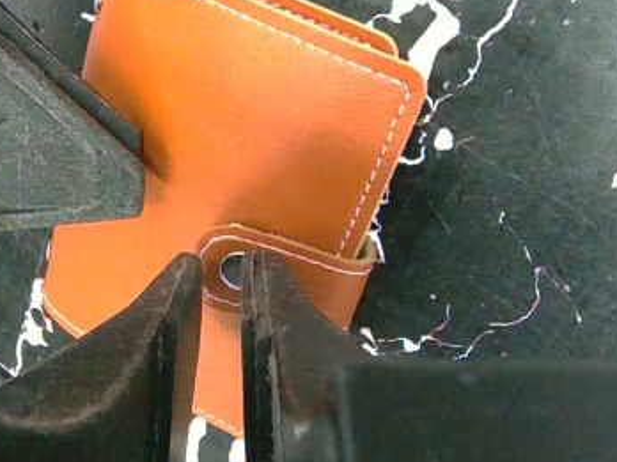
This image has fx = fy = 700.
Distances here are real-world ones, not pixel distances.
[request] Measure the straight-line distance from pixel (178, 383) to pixel (233, 445). Answer in a sentence.
[reply] The vector from pixel (178, 383) to pixel (233, 445) has a length of 0.102 m.
[request] What distance separates pixel (220, 351) from the camera? Answer in a sentence.
[reply] Pixel (220, 351) has a depth from the camera of 0.170 m.
[request] From the camera, how far is pixel (149, 335)? Answer in a sentence.
[reply] The camera depth at pixel (149, 335) is 0.094 m.
